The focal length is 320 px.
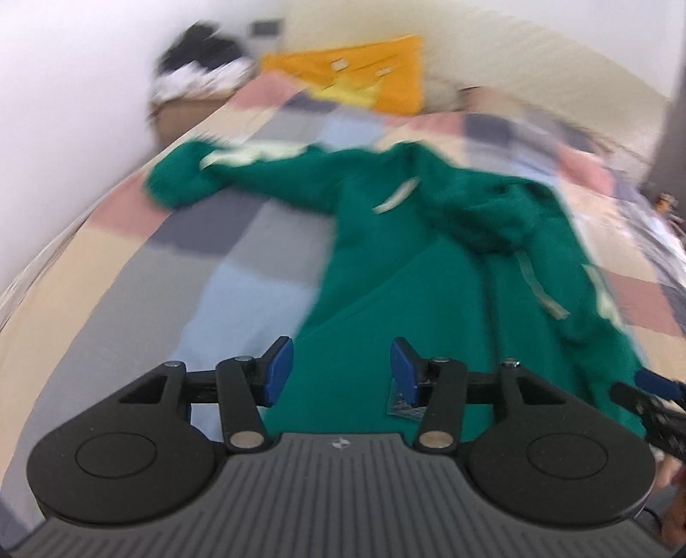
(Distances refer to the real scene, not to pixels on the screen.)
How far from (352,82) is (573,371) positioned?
108.1 centimetres

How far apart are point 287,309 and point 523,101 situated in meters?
1.248

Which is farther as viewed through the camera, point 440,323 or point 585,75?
point 585,75

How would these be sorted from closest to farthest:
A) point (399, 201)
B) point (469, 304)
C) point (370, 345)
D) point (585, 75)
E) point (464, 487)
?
point (464, 487)
point (370, 345)
point (469, 304)
point (399, 201)
point (585, 75)

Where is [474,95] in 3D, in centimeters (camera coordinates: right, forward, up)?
(49.6, 101.6, 66.5)

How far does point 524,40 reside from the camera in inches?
33.92

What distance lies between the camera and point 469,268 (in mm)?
437

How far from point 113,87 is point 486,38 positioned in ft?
4.759

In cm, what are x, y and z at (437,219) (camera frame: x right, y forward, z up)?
(15.7, 51.8, 8.5)

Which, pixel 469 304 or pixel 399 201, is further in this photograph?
pixel 399 201

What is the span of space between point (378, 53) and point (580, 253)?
3.152ft

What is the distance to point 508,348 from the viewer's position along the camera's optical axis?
34.8 cm

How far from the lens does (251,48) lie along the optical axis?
124.9 centimetres

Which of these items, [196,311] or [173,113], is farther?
[173,113]

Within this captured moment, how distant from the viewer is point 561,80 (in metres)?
0.900

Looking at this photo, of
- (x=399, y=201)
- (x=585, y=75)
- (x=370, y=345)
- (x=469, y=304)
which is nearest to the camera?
(x=370, y=345)

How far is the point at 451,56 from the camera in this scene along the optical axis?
99.6cm

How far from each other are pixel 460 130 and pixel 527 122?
333 mm

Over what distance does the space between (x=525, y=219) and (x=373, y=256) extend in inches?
10.31

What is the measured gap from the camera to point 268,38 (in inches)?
47.15

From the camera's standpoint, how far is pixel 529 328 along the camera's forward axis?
0.361 metres

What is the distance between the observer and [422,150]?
60.6cm

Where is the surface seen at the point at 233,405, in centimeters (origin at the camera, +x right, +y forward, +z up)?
(-2.9, 7.4, -3.5)
